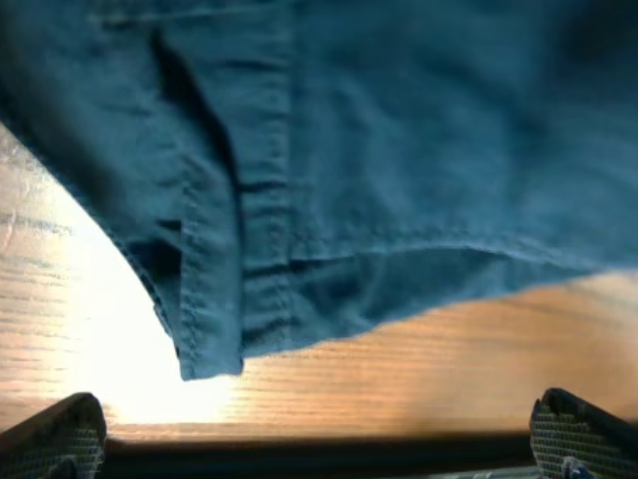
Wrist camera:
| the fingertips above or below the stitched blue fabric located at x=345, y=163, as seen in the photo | Below. |
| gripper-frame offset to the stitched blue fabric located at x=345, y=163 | Right: 7 mm, then up: 45 mm, then forward: 31 mm. |
